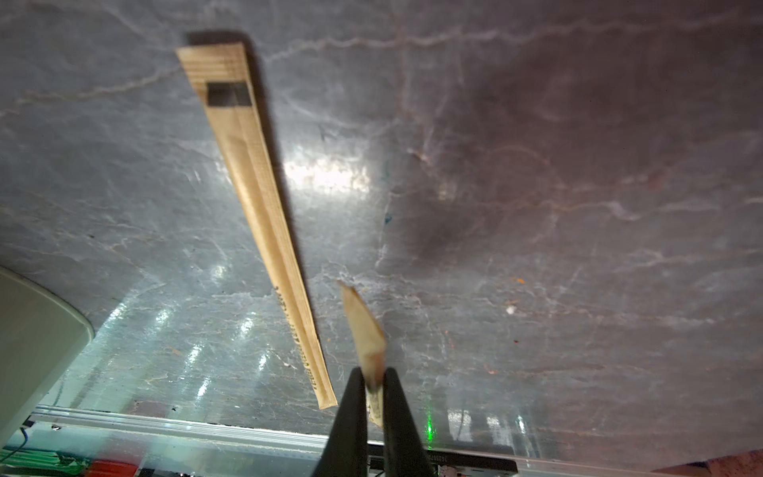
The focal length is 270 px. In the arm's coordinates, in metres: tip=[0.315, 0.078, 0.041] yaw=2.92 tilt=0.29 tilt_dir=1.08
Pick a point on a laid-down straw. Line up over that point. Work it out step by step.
Laid-down straw: pixel (215, 66)
Going straight down, the gripper lands at: (384, 302)
Error right in the picture ≈ -0.040 m
Error up in the picture ≈ 0.087 m
Picture right, in the arm's axes = (cos(yaw), sin(yaw)) = (cos(2.92), sin(2.92)) = (-0.976, 0.220)
Picture up, in the arm's axes = (-sin(yaw), cos(yaw)) = (-0.220, -0.976)
Move = error right * picture right + error up * picture up = -0.040 * (-0.976, 0.220) + 0.087 * (-0.220, -0.976) = (0.020, -0.094) m
Target = tip + move = (0.315, 0.078) + (0.020, -0.094) = (0.335, -0.016) m
Distance to move = sqrt(0.020^2 + (-0.094)^2) = 0.096 m
Lined up already (within 0.02 m)? 0.096 >= 0.02, so no
